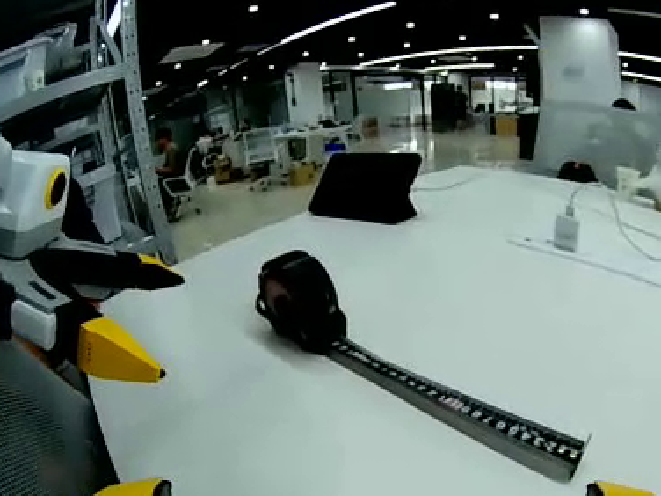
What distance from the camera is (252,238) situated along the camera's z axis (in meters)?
0.709

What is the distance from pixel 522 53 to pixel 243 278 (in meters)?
6.109

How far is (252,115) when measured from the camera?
582.2 centimetres

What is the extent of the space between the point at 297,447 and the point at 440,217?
1.763 feet

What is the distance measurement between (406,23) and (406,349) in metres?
5.970

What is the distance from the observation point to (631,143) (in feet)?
2.795

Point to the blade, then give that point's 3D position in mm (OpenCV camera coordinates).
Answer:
(463, 407), at (93, 112, 233)

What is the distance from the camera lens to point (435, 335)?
1.110 ft

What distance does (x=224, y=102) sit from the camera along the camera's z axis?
5732mm

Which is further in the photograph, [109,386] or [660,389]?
[109,386]

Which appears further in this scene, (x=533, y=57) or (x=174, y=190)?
(x=533, y=57)

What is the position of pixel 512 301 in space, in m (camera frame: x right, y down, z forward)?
(0.199, 0.055, 0.371)

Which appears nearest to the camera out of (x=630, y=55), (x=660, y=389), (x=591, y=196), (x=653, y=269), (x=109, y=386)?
(x=660, y=389)

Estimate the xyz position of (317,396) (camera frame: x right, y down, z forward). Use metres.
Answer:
(-0.013, 0.119, 0.284)

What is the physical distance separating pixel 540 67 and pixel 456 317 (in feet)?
19.207

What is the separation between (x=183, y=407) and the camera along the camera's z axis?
292 millimetres

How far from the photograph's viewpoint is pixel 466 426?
0.727ft

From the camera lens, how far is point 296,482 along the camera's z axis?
207 millimetres
